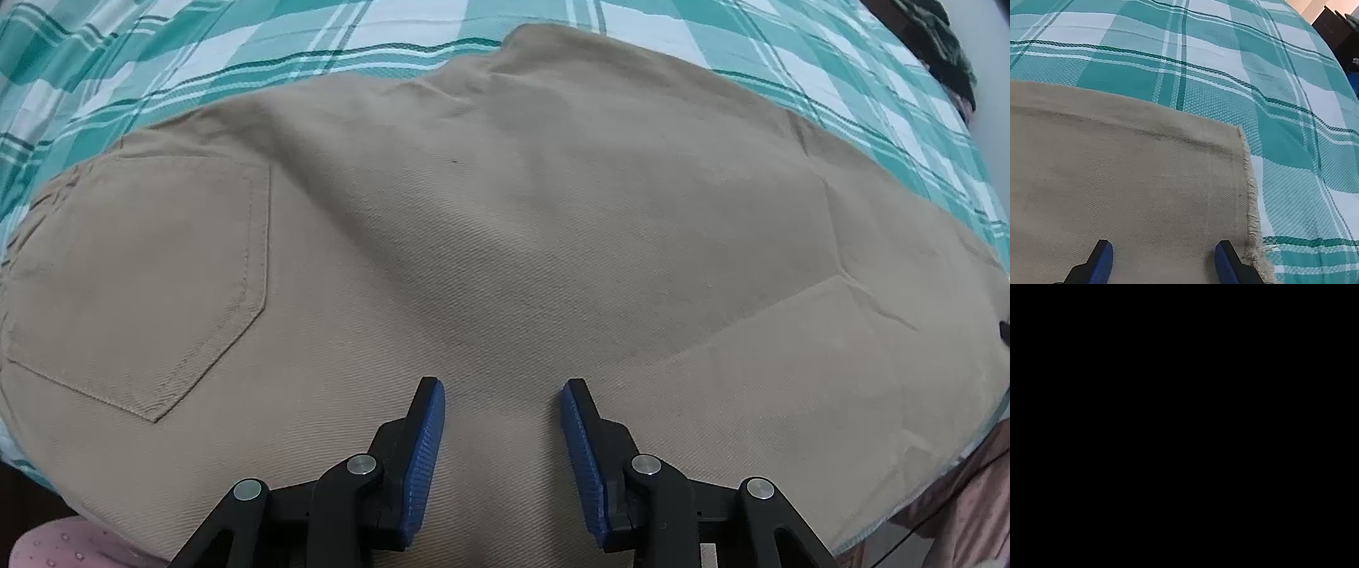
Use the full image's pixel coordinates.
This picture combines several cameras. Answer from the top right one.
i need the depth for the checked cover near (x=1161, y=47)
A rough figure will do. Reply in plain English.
Depth: 0.23 m.

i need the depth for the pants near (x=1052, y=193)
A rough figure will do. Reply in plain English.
Depth: 0.10 m.

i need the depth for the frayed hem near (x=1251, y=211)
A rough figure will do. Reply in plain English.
Depth: 0.13 m.

